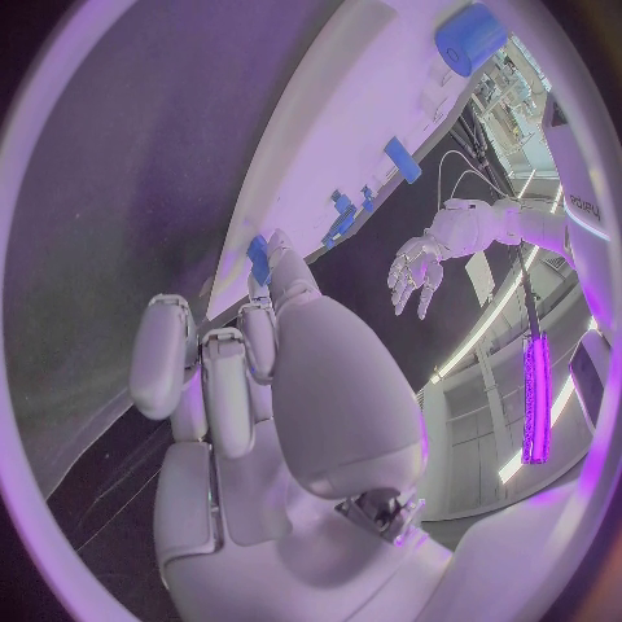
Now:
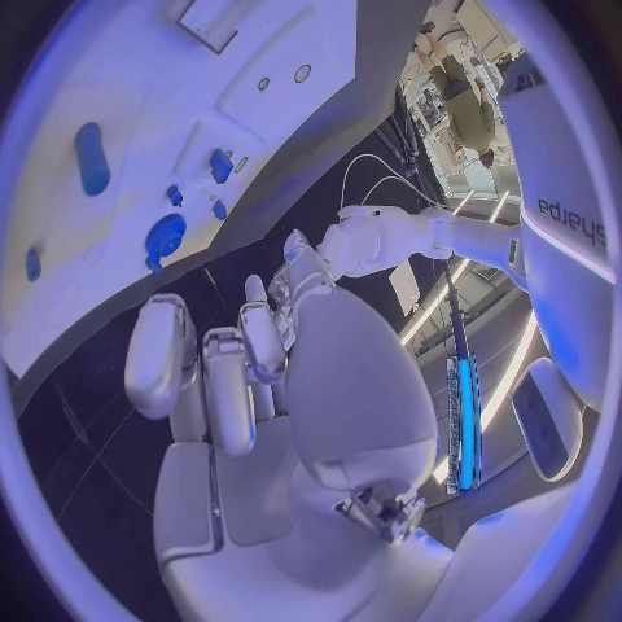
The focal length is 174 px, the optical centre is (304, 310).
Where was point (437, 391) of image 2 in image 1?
[507, 393]
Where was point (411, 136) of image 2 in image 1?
[479, 133]
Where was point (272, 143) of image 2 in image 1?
hidden
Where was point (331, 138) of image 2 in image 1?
[426, 146]
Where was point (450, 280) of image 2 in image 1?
[523, 265]
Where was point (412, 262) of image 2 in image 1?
[490, 249]
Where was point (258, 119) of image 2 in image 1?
[412, 145]
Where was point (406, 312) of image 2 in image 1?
[482, 302]
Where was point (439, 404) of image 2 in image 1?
[509, 407]
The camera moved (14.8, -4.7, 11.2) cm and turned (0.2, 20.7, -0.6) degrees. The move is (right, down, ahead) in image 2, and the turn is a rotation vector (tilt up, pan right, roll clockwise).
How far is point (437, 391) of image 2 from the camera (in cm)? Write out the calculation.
Match in image 1: (507, 393)
Lens distortion: too large to triangulate
Depth: about 220.1 cm
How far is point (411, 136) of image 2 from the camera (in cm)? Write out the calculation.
Match in image 1: (479, 133)
Lens distortion: too large to triangulate
Depth: about 44.7 cm
